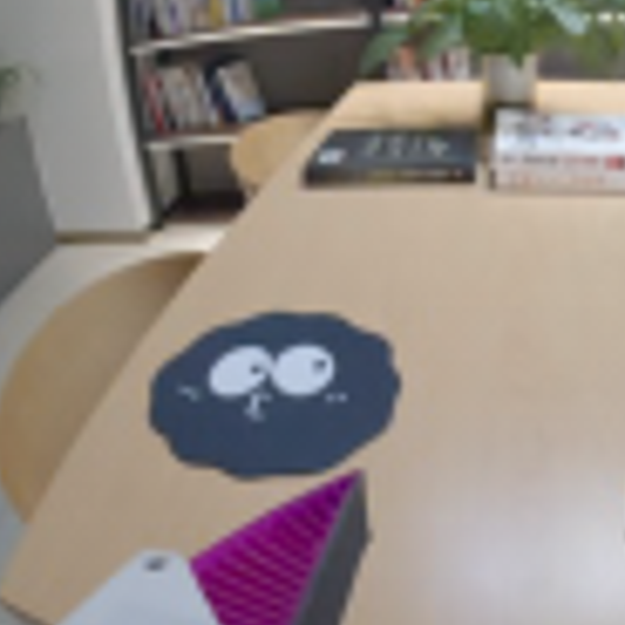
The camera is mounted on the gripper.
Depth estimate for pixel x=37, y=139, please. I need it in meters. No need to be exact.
2.54 m
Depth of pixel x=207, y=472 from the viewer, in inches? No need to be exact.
17 in
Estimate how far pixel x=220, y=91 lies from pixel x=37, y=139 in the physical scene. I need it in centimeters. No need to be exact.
97 cm
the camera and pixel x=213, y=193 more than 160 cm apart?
yes
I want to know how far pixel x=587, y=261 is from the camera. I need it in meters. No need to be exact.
0.57 m
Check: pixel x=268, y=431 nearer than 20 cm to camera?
no
